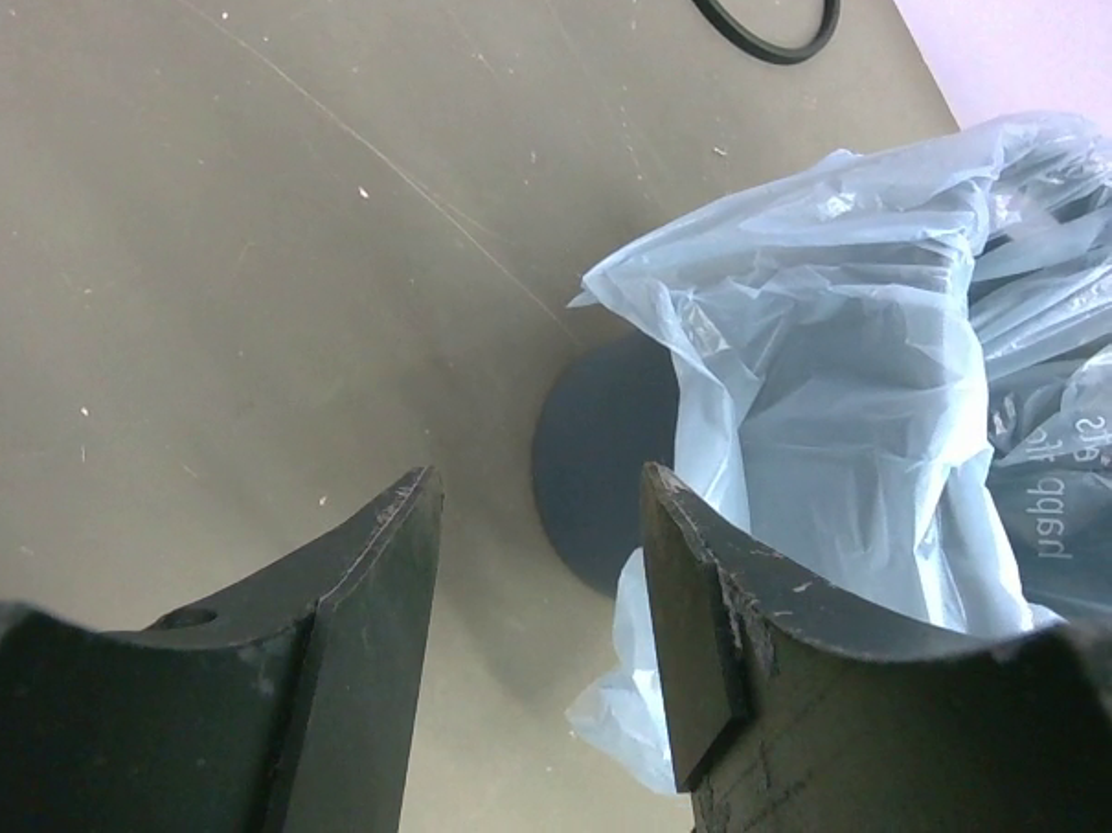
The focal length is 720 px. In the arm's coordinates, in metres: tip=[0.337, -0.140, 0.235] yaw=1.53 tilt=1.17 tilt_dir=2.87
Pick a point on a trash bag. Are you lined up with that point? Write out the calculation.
Trash bag: pixel (807, 300)
Going straight down, the gripper lands at: (320, 532)
Gap right in the picture ≈ 0.096 m
Gap up in the picture ≈ 0.062 m
Picture right, in the arm's axes = (cos(yaw), sin(yaw)) = (cos(1.53), sin(1.53)) = (0.041, 0.999)
Picture up, in the arm's axes = (-sin(yaw), cos(yaw)) = (-0.999, 0.041)
Move = gap right · picture right + gap up · picture up = 0.096 · (0.041, 0.999) + 0.062 · (-0.999, 0.041) = (-0.058, 0.098) m
New position = tip + move = (0.337, -0.140) + (-0.058, 0.098) = (0.279, -0.042) m
Distance to move = √((-0.058)² + 0.098²) = 0.114 m
Lined up (within 0.02 m)? 0.114 ≥ 0.02, so no
